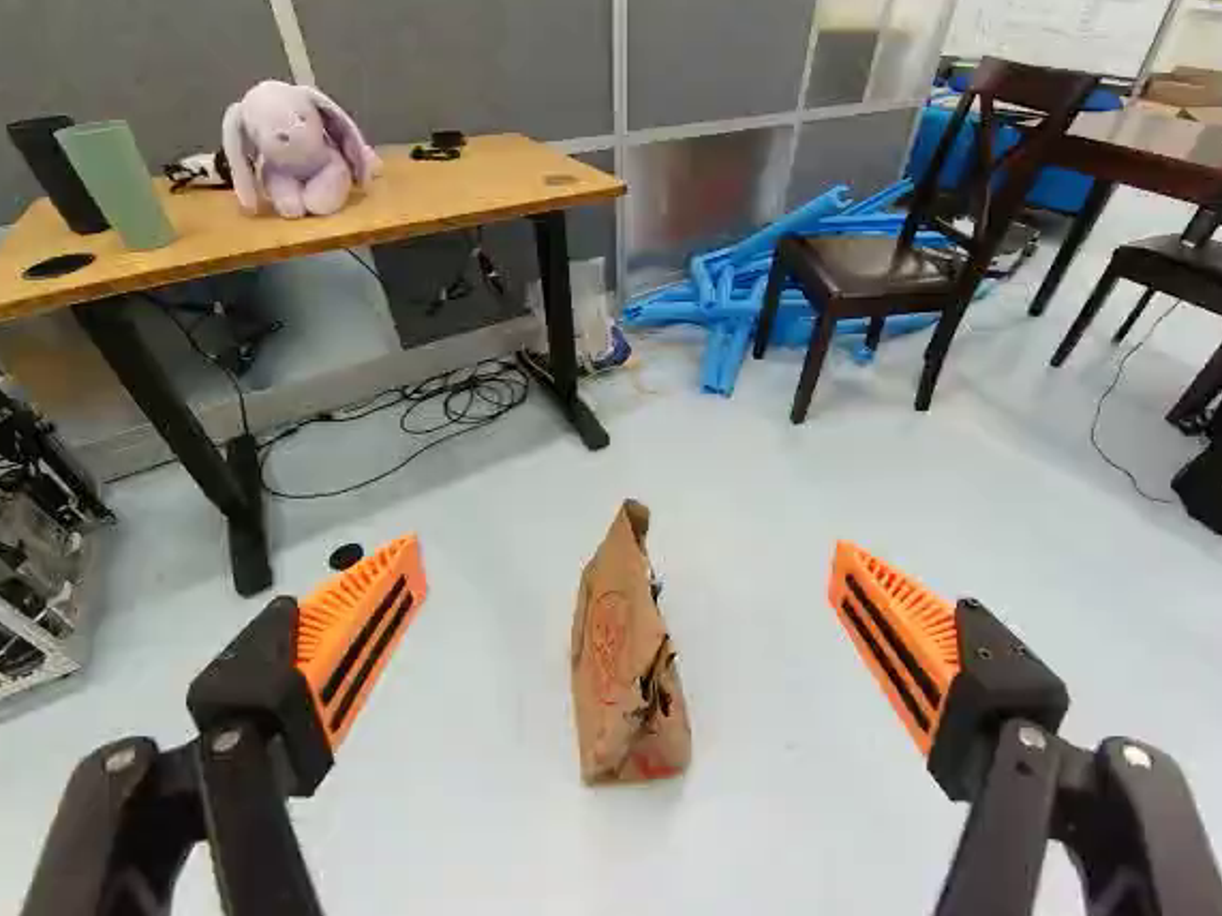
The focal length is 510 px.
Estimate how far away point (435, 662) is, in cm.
100.6
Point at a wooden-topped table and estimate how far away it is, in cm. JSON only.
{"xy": [446, 193], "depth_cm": 99.2}
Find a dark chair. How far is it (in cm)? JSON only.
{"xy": [891, 270], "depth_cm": 143.2}
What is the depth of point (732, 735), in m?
0.913
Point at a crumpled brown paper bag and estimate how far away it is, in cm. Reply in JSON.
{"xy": [632, 666], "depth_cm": 76.8}
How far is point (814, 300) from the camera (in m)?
1.398
